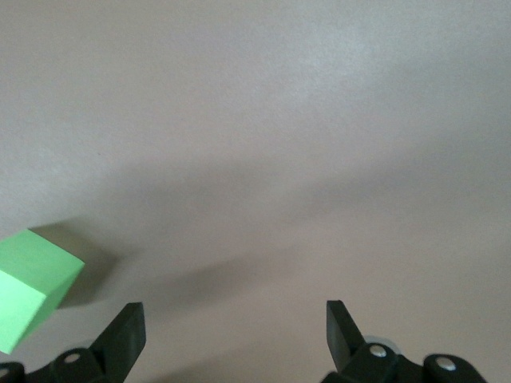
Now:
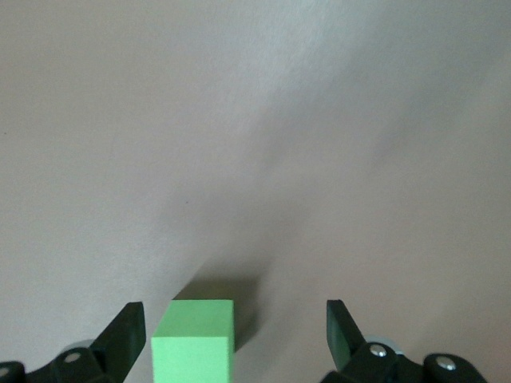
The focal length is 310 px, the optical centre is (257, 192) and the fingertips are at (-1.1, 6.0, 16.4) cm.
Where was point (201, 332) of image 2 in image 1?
[26, 277]
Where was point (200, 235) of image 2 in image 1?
[91, 189]
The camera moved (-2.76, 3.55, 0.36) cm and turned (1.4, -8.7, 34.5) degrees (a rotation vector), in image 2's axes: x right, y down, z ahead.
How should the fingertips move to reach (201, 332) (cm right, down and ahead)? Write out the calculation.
In image 1: (26, 277)
Lens distortion: small
With the camera's turn undone = (26, 277) rotated by (-1.4, 8.7, -34.5) degrees = (169, 373)
Shift in y = 373 - 332 = 41 px
Pixels from centre = 373 - 192 = 181 px
Depth = (focal length * move down - pixels from centre * move ahead) / shift = (310 * 3.55 - 181 * 0.36) / 41 = (1100.5 - 65.16) / 41 = 1035.34 / 41 = 25.3 cm
Right of the camera ≈ -4.6 cm
Down from the camera ≈ 11.6 cm
From the fingertips = (right, down, depth) - fingertips = (-4.6, 11.6, 25.3) - (-1.1, 6.0, 16.4) = (-3.5, 5.6, 8.9) cm
Between the fingers? no
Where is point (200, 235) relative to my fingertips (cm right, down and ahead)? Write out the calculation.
In image 1: (91, 189)
Lens distortion: small
With the camera's turn undone = (91, 189) rotated by (-1.4, 8.7, -34.5) degrees = (172, 272)
Shift in y = 272 - 235 = 37 px
Pixels from centre = 272 - 192 = 80 px
Depth = (focal length * move down - pixels from centre * move ahead) / shift = (310 * 3.55 - 80 * 0.36) / 37 = (1100.5 - 28.8) / 37 = 1071.7 / 37 = 29.0 cm
Right of the camera = (x - centre x) * depth / focal length = (200 - 257) * 29.0 / 310 = -5.3 cm
Down from the camera = (y - centre y) * depth / focal length = (235 - 192) * 29.0 / 310 = 4.0 cm
From the fingertips = (right, down, depth) - fingertips = (-5.3, 4.0, 29.0) - (-1.1, 6.0, 16.4) = (-4.2, -2.0, 12.6) cm
Between the fingers? no
